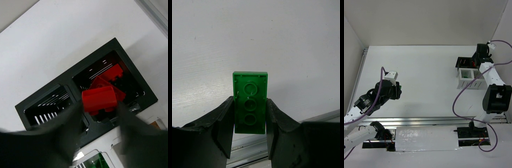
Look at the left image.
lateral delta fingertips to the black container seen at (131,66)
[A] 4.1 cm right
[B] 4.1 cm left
A
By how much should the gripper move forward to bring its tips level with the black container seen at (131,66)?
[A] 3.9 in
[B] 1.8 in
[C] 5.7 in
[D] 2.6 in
D
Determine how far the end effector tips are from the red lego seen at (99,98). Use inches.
0.6 in.
